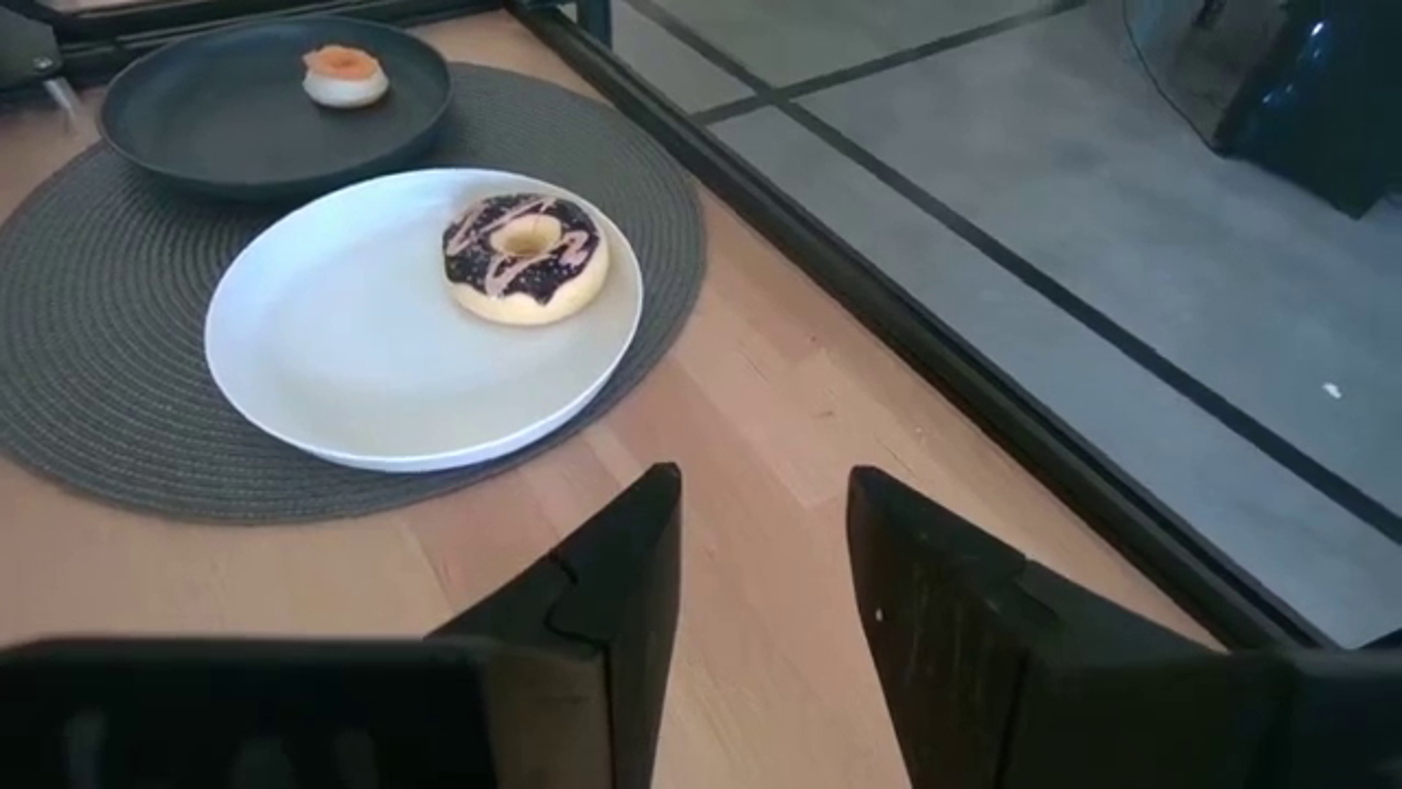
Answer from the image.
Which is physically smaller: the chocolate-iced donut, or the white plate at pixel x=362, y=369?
The chocolate-iced donut.
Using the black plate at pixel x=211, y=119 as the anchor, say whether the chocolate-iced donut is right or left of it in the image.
Right.
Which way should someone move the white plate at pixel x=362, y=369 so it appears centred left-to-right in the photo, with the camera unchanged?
Right.
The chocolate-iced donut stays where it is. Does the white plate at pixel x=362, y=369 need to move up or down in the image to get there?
Up.
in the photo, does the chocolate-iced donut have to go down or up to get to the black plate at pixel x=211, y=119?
Up.
